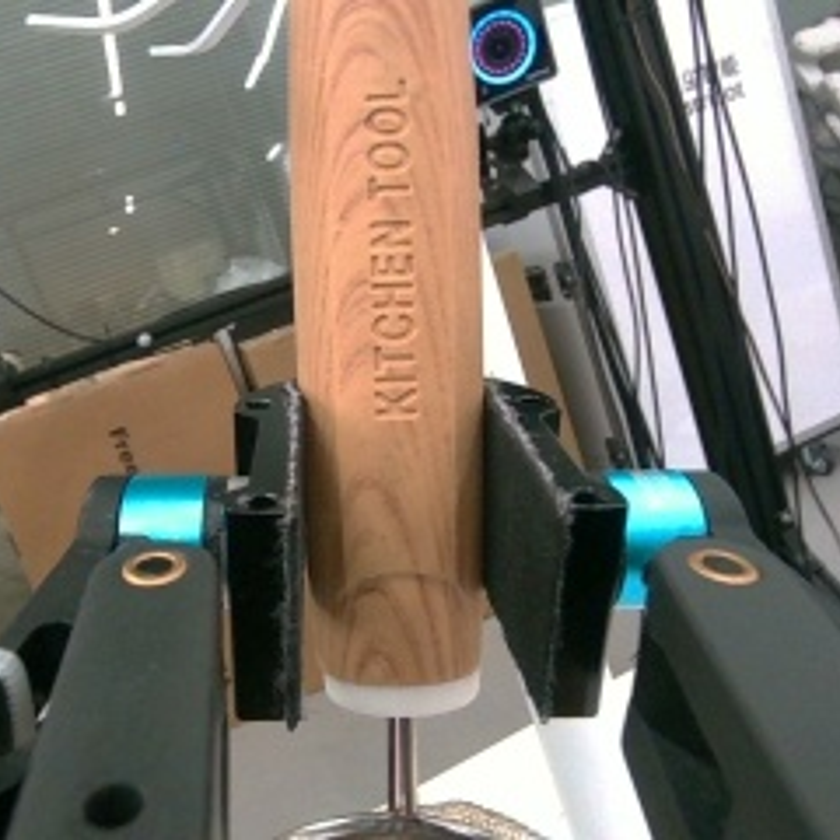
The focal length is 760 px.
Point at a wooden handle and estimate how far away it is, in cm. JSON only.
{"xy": [386, 201], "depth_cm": 9.2}
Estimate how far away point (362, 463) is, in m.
0.093
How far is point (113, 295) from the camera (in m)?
2.505
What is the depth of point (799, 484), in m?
2.113
